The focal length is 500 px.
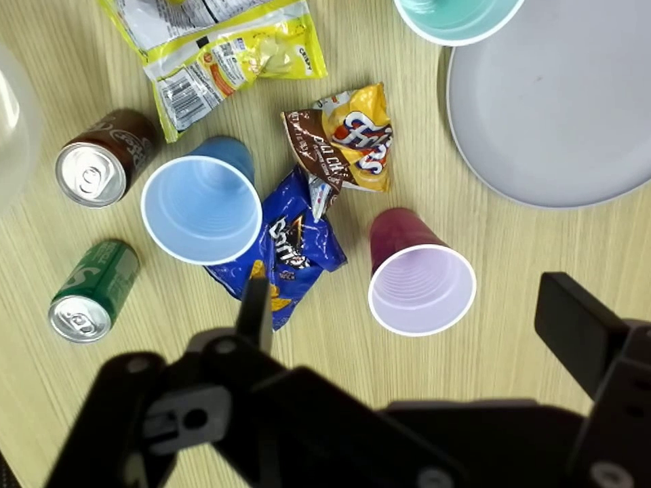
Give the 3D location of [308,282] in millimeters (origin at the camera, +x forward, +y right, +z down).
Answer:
(513, -18, 40)

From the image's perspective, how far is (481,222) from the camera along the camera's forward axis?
0.533 metres

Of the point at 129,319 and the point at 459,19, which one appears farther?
the point at 129,319

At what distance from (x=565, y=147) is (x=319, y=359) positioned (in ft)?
1.170

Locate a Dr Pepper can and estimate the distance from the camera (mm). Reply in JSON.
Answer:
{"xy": [107, 159], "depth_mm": 374}

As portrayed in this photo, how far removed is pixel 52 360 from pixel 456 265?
1.574 feet

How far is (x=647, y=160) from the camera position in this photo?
50.8 cm

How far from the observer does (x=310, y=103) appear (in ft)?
1.534

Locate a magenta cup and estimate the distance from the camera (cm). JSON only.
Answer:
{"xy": [419, 278], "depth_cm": 50.0}

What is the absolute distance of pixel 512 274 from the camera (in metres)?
0.564

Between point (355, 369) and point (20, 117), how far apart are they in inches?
17.74

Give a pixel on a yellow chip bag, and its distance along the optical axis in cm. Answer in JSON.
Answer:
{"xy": [232, 64], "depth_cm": 40.9}

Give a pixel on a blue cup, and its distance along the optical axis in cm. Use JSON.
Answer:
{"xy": [201, 203], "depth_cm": 45.1}

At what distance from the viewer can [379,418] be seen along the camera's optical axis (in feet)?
0.279

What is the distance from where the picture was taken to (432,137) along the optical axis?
1.601 ft

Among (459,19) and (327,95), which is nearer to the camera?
(459,19)

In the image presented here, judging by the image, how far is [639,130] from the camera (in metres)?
0.494

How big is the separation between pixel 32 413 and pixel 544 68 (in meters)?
0.705

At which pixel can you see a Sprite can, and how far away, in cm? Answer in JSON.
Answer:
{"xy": [93, 291], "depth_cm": 43.4}

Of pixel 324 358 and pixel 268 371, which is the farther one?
pixel 324 358

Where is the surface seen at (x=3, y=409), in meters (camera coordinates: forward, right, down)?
(0.618, -0.408, 0.211)

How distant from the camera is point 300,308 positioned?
0.571 m
